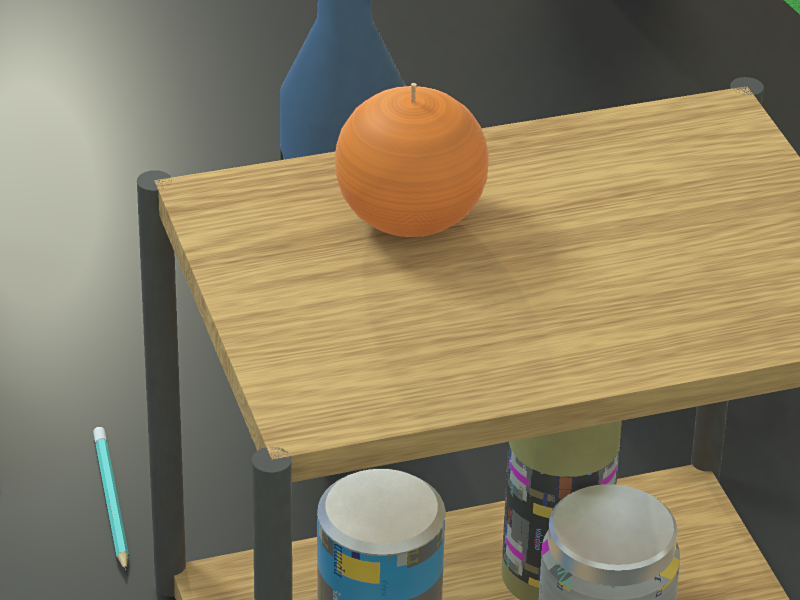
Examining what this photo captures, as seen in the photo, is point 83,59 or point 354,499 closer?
point 354,499

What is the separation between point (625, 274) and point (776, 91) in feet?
2.236

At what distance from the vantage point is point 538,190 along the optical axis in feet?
4.756

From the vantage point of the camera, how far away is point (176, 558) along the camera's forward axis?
1.597m

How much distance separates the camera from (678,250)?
1411 mm

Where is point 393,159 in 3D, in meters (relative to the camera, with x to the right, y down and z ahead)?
(-0.003, -0.067, 1.370)

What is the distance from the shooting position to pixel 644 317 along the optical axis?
53.81 inches

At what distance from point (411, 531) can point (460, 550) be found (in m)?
0.175

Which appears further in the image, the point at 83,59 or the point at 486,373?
the point at 83,59

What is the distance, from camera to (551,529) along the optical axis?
1.500 m

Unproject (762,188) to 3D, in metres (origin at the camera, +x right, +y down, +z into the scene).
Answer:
(0.185, -0.057, 1.455)

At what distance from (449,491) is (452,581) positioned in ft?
0.316

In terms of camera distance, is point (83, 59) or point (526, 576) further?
point (83, 59)

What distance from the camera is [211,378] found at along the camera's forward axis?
1770 mm

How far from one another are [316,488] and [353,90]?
23.6cm

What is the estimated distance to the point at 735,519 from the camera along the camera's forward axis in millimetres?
1650

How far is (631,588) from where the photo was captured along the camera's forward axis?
4.880 ft
